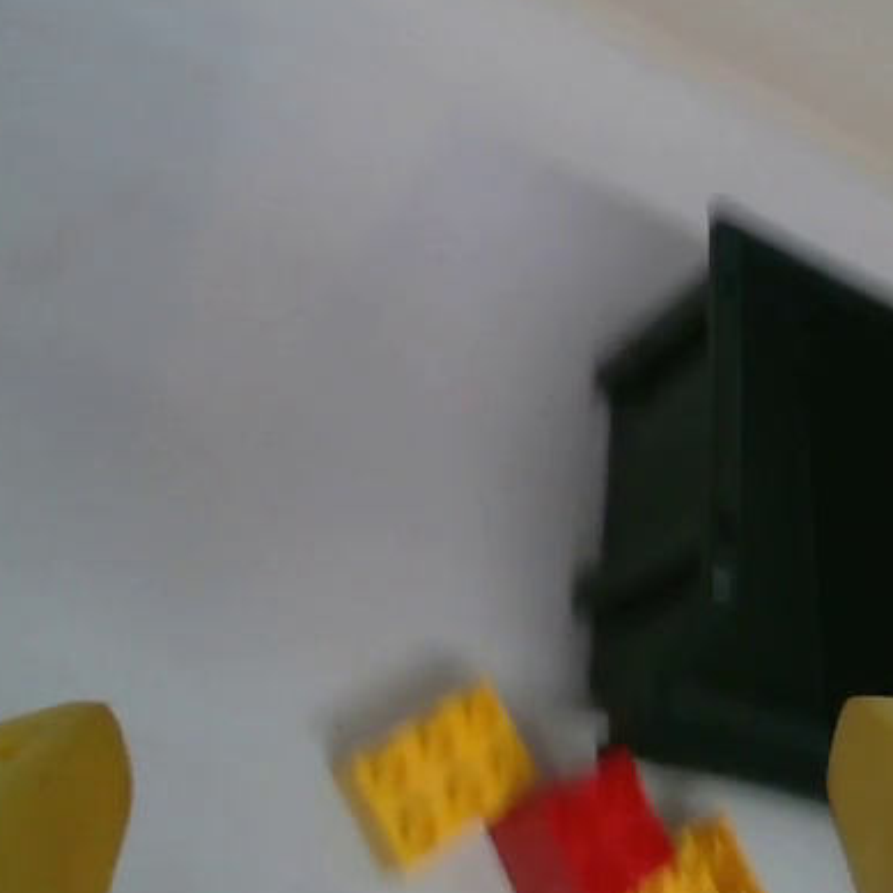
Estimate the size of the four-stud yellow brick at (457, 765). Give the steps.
Real size ≈ 4.9 cm
Opposite edges: (360, 821), (516, 732)
Size in the image = √((516 - 360)² + (821 - 732)²) = 180 px
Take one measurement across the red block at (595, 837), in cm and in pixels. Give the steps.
Real size ≈ 4.5 cm
Opposite edges: (513, 881), (651, 808)
Size in the image = √((651 - 513)² + (881 - 808)²) = 156 px
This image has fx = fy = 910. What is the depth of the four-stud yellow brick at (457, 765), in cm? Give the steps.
Depth = focal length · real size / size in the image = 910 · 4.9 / 180 = 24.8 cm
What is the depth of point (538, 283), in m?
0.372
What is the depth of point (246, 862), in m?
0.233
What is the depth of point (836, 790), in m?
0.093
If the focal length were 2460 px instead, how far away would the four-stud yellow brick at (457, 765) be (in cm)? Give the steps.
Depth = focal length · real size / size in the image = 2460 · 4.9 / 180 = 67.0 cm
